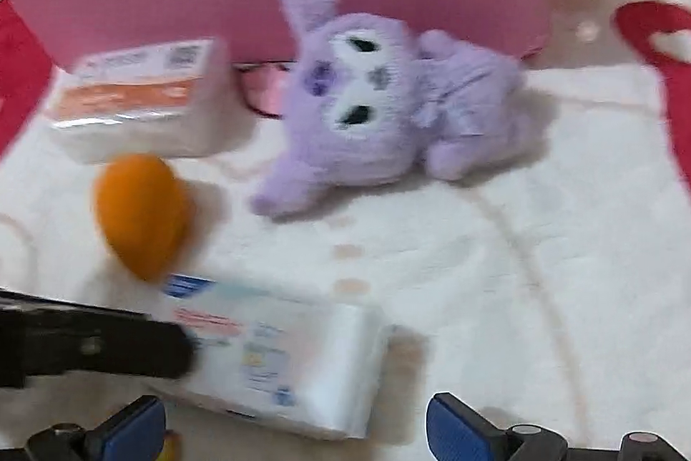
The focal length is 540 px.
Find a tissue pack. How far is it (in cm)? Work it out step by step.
Position in the image: (287, 361)
Edges: (253, 419), (280, 288)
Apparent size = √((280 − 253)² + (419 − 288)²) = 134 px
Real size ≈ 4.5 cm
Distance from the camera = focal length × real size ÷ apparent size = 540 × 4.5 ÷ 134 = 18.1 cm
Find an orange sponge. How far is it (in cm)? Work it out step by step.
Position in the image: (143, 213)
Edges: (108, 249), (180, 177)
Apparent size = √((180 − 108)² + (249 − 177)²) = 102 px
Real size ≈ 4.3 cm
Distance from the camera = focal length × real size ÷ apparent size = 540 × 4.3 ÷ 102 = 22.8 cm
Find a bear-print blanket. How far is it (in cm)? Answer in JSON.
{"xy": [550, 246], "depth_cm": 18.9}
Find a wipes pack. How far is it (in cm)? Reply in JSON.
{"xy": [139, 95], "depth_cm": 23.6}
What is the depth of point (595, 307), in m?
0.17
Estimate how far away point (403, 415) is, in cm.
17.3
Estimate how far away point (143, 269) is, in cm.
21.3
